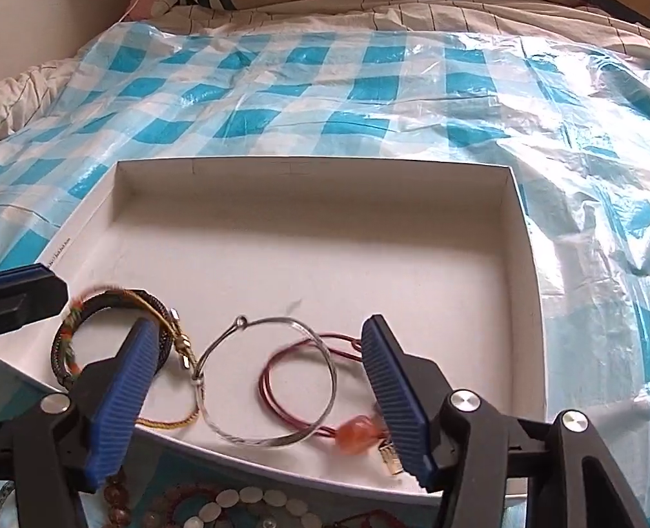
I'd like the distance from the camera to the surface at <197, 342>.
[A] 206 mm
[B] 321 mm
[A]
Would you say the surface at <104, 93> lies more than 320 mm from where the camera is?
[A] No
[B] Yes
[B]
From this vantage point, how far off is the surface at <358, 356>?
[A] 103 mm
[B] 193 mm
[B]
